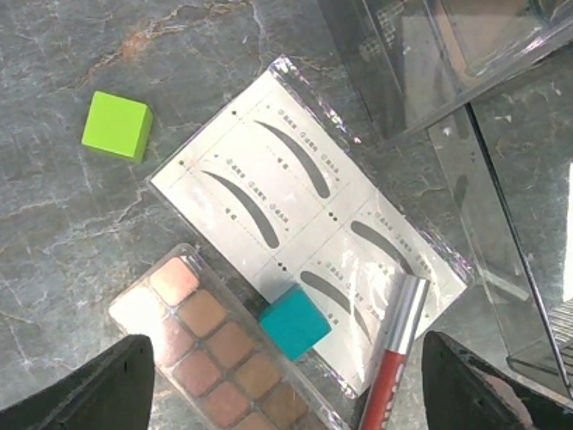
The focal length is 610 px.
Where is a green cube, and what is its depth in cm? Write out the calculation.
Position in the image: (120, 115)
Opposite edges: (88, 118), (148, 136)
Span in pixels = √((148 - 88)² + (136 - 118)²) = 63 px
Real span ≈ 2.7 cm
Distance = focal length · real span / span in pixels = 610 · 2.7 / 63 = 26.1 cm
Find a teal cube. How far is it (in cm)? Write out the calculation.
Position in the image: (294, 322)
Opposite edges: (275, 300), (312, 344)
Span in pixels = √((312 - 275)² + (344 - 300)²) = 57 px
Real span ≈ 2.7 cm
Distance = focal length · real span / span in pixels = 610 · 2.7 / 57 = 28.9 cm
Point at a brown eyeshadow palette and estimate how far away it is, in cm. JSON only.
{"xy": [260, 406], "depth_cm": 30.4}
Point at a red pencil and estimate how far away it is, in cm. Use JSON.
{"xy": [405, 308], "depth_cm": 30.6}
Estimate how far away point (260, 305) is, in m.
0.31
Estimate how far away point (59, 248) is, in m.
0.29
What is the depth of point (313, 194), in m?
0.31
